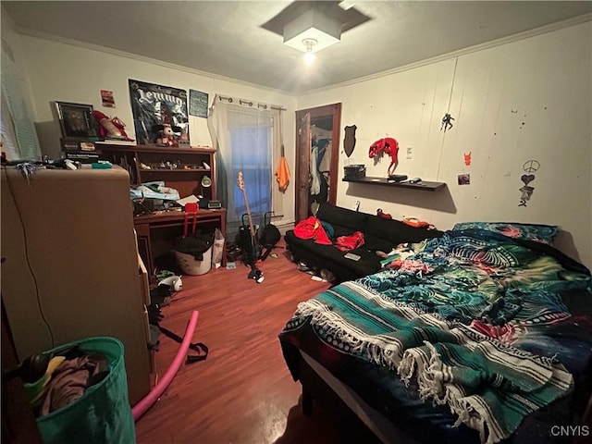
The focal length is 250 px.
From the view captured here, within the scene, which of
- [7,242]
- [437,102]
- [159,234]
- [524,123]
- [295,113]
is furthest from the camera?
[295,113]

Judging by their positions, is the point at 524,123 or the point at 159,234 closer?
the point at 524,123

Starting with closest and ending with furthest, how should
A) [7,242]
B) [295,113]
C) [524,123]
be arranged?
1. [7,242]
2. [524,123]
3. [295,113]

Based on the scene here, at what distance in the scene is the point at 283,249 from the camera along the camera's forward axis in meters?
3.86

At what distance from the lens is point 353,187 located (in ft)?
11.6

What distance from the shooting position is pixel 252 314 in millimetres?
2238

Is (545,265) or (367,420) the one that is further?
(545,265)

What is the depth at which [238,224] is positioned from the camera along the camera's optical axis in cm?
377

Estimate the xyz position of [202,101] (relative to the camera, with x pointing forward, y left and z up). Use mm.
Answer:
(3209, 1217, 1565)

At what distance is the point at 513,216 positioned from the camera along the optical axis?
2.23 m

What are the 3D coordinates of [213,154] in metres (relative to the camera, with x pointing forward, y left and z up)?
(3.21, 1.07, 0.88)

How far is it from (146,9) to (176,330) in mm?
2439

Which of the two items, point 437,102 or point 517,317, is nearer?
point 517,317

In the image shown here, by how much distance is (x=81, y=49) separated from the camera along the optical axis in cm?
244

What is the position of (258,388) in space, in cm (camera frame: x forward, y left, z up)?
(155, 23, -104)

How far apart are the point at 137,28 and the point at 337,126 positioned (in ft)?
8.08

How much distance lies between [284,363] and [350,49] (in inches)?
110

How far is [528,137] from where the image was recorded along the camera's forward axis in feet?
6.83

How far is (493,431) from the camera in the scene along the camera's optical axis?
72 cm

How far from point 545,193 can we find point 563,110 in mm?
643

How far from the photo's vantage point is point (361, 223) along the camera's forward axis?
3.22 meters

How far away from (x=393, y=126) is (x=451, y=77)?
2.31 feet

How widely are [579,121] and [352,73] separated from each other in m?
2.14
